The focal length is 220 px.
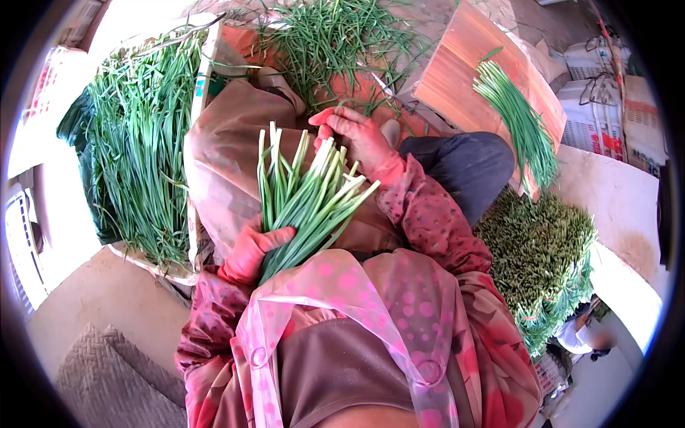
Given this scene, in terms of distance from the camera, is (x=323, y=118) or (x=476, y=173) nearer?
(x=323, y=118)

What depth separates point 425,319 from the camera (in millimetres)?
181

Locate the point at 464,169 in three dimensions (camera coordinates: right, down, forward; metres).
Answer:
(0.235, -0.087, 0.359)

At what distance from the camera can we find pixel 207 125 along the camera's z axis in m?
0.30

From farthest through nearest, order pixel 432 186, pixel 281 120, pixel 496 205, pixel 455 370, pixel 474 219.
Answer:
pixel 496 205 > pixel 281 120 > pixel 474 219 > pixel 432 186 > pixel 455 370

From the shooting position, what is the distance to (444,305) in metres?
0.19

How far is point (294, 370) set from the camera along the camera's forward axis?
0.16 m

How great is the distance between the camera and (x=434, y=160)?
0.44m

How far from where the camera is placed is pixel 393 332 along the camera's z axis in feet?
0.46

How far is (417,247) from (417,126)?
21.81 inches

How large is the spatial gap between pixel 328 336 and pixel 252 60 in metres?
0.81

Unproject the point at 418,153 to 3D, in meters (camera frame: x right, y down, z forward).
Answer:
(0.187, -0.150, 0.488)

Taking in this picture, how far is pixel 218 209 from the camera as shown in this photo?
0.34 meters

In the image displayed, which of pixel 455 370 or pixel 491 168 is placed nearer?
pixel 455 370

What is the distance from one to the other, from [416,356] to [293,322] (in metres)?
0.13

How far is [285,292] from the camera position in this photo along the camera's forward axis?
0.18 metres

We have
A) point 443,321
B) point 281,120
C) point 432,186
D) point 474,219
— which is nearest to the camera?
point 443,321

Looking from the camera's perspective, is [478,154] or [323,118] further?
[478,154]

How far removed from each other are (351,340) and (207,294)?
0.778 ft

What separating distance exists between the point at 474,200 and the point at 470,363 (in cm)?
30.8

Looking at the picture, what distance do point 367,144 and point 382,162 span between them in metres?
0.04

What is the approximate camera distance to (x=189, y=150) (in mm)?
293

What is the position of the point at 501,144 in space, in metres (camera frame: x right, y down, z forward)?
(0.312, -0.137, 0.322)
